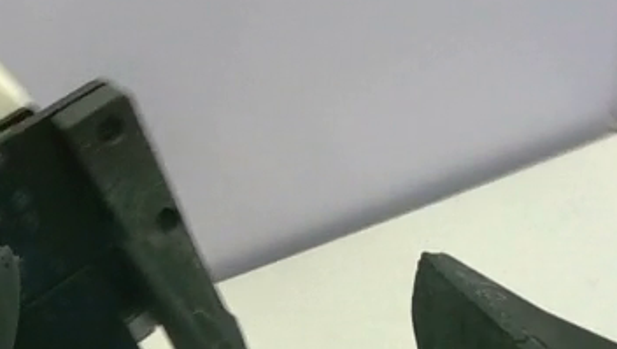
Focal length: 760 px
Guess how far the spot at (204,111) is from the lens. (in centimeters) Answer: 78.2
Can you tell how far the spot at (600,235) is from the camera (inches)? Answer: 34.9
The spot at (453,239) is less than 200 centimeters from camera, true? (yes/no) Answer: Yes
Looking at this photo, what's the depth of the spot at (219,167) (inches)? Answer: 32.7
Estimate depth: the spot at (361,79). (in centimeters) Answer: 83.8
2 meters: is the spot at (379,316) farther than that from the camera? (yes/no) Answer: No
